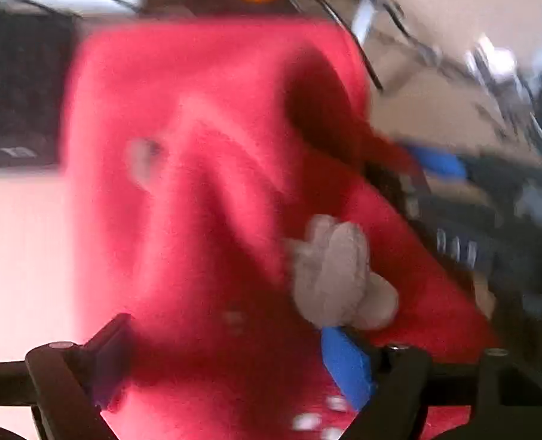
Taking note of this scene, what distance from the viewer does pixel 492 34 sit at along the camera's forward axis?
51.9cm

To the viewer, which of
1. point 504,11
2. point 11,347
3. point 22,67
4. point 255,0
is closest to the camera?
point 11,347

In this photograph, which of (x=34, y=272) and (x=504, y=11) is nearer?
(x=34, y=272)

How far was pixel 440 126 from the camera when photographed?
0.468 meters

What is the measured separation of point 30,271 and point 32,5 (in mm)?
247

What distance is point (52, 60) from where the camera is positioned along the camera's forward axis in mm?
262

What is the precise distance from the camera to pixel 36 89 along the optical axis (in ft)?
0.821

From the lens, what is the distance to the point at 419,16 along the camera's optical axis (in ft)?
1.610

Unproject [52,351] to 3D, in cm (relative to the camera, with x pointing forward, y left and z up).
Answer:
(9.5, 5.1, -3.1)

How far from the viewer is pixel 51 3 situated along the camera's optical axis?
0.329 meters

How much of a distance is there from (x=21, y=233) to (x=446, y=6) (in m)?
0.511

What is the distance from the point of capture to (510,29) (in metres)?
0.514

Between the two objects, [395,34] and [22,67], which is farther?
[395,34]

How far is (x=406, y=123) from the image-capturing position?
1.447 feet

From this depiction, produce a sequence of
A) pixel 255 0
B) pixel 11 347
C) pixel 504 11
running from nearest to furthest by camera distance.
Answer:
pixel 11 347, pixel 255 0, pixel 504 11

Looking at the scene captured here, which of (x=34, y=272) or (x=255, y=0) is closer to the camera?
(x=34, y=272)

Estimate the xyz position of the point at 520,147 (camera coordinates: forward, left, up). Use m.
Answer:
(0.538, -0.334, 0.096)

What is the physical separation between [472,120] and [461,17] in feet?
0.430

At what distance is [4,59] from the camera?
0.245 meters

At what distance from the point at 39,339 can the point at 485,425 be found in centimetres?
21.3

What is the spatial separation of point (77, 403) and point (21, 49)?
266 millimetres

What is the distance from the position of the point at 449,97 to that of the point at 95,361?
517 millimetres

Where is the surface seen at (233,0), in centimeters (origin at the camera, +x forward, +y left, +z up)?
(39.3, 3.2, 20.6)
